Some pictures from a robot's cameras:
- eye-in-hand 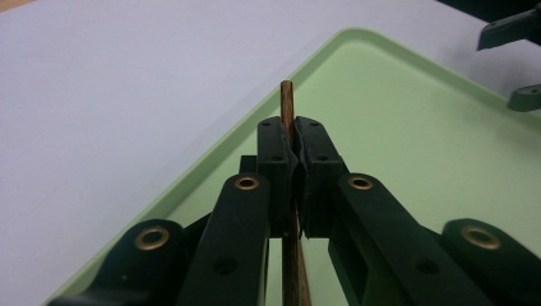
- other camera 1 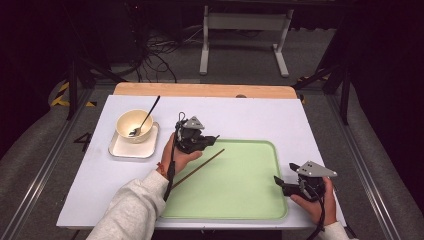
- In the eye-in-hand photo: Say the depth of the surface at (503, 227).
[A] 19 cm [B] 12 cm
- A
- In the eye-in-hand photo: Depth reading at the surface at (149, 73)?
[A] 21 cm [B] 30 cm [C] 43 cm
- A
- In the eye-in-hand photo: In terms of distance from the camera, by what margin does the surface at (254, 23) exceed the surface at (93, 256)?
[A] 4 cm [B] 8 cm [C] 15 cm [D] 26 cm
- C
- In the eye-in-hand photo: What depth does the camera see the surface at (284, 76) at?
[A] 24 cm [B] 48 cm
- A
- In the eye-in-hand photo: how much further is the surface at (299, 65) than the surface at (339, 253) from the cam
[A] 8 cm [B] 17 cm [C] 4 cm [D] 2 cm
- B
